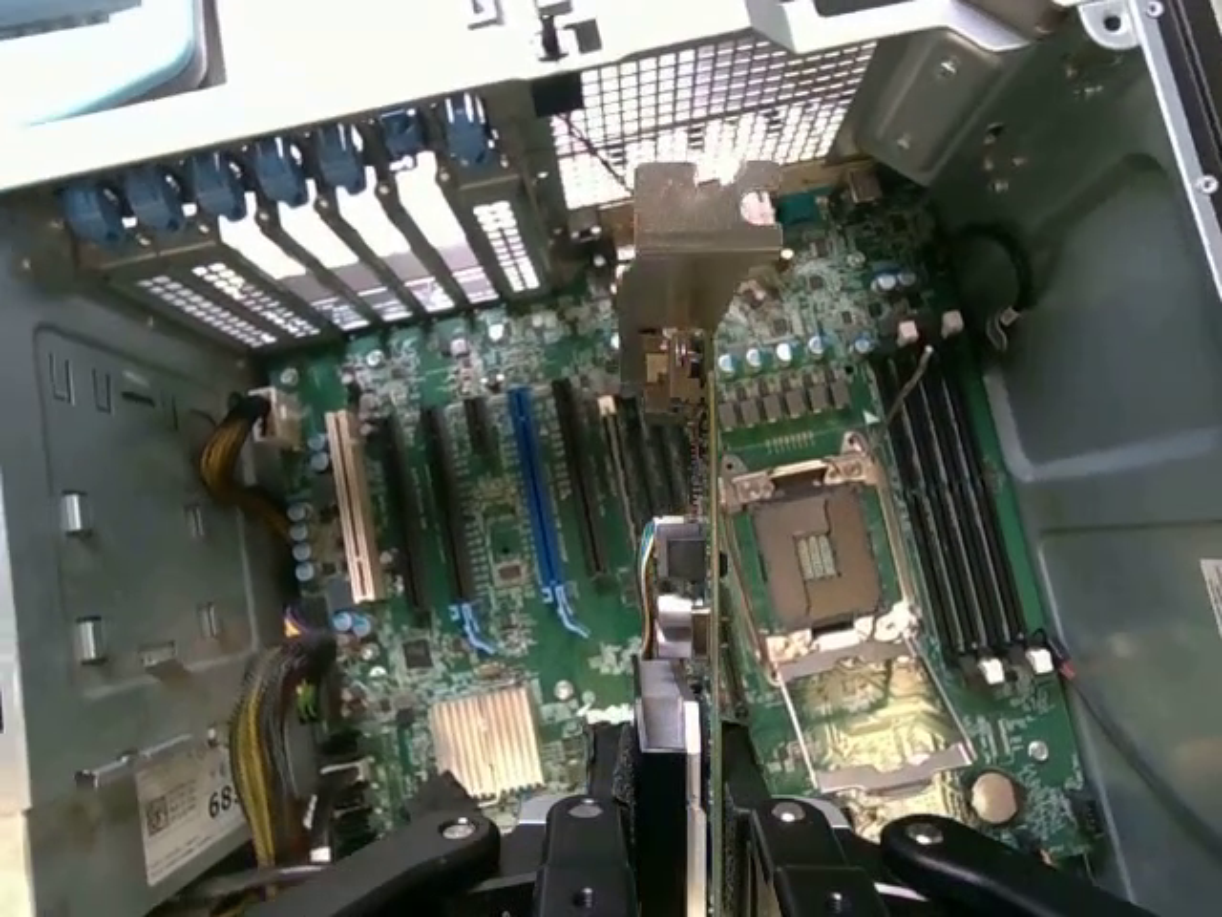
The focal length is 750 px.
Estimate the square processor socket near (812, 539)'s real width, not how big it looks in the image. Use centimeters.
roughly 4.7 cm
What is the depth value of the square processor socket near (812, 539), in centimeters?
33.3 cm, roughly.
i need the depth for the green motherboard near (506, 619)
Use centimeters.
The green motherboard near (506, 619) sits about 33.6 cm away.
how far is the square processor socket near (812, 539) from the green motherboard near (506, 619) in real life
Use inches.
It's about 5.5 in.
